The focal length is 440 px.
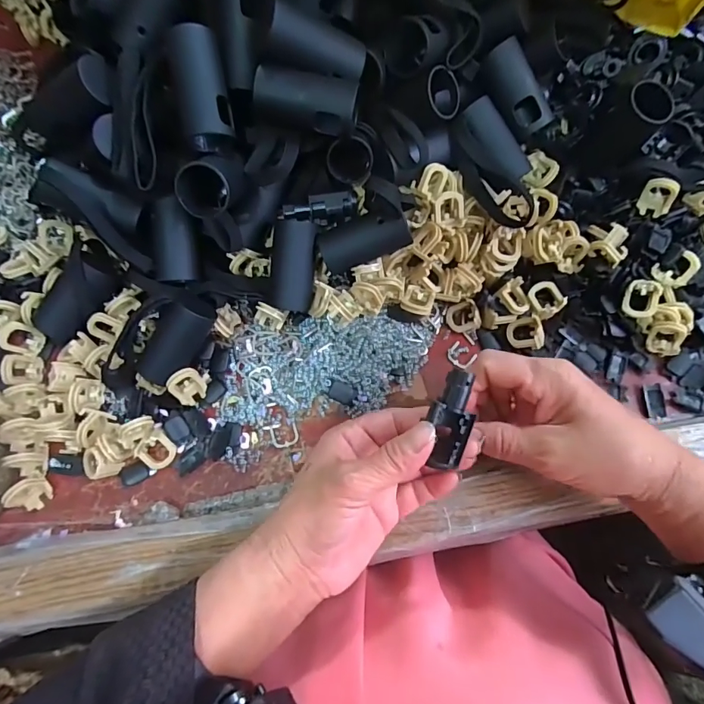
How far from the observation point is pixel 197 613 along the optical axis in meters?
0.205

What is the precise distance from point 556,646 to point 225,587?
0.196 meters

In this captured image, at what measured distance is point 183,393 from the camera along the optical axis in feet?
1.021

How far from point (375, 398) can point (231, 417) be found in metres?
0.103

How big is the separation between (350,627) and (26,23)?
0.582m

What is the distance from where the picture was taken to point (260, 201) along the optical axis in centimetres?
31.1

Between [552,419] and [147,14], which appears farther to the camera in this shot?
[147,14]

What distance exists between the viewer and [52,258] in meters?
0.329

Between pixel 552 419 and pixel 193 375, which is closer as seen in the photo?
pixel 552 419

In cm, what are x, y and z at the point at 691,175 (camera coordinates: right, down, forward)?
(24.8, -12.9, 32.0)

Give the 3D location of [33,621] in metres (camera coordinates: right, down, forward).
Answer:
(-0.190, 0.161, 0.261)

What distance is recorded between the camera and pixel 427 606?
27.0 centimetres

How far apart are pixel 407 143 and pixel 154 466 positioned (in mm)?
278

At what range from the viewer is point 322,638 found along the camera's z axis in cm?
26.3

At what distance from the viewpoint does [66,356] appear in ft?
1.019

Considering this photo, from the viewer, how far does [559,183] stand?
0.328 metres

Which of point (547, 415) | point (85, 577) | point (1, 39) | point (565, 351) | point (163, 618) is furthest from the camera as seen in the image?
point (1, 39)

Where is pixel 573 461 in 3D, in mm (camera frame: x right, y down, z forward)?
(113, 56, 223)

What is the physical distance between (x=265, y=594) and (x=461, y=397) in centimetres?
13.8

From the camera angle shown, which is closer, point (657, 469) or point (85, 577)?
point (657, 469)

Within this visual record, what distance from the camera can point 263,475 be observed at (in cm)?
30.4

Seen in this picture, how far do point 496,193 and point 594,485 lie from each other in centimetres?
20.4

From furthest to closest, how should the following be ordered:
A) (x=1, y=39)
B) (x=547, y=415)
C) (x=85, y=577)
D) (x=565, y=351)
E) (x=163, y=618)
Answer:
(x=1, y=39)
(x=565, y=351)
(x=85, y=577)
(x=547, y=415)
(x=163, y=618)
